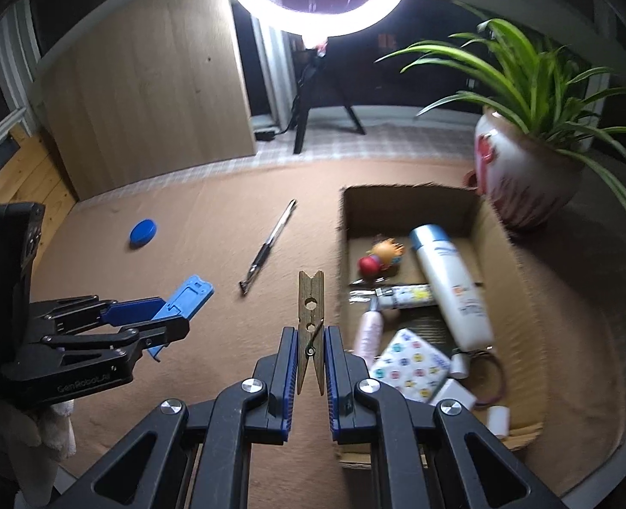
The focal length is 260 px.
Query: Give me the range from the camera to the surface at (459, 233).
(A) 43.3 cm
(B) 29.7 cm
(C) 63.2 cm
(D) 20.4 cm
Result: (B)
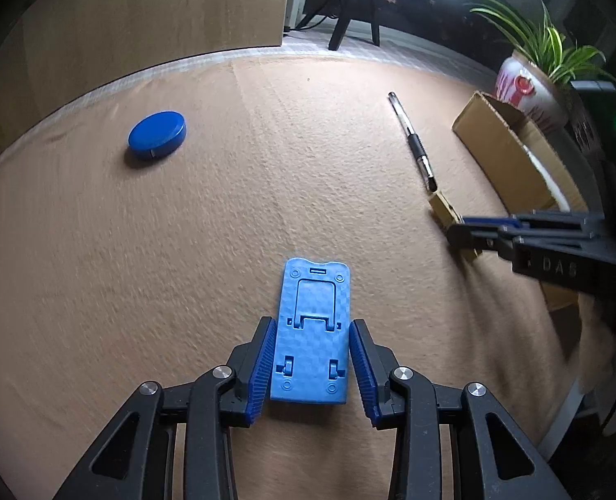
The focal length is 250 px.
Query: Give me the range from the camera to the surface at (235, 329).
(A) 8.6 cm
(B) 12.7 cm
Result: (B)
